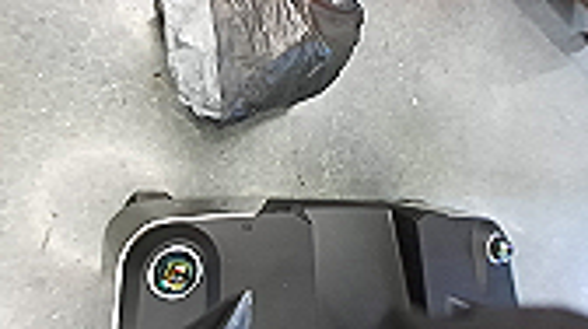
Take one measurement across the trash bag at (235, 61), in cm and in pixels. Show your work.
Real span ≈ 31.1 cm
Opposite edges: (169, 61), (344, 61)
Span in the image = 344 - 169 = 175 px
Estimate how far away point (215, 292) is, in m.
0.358
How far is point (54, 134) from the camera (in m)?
0.545
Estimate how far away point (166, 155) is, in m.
0.616
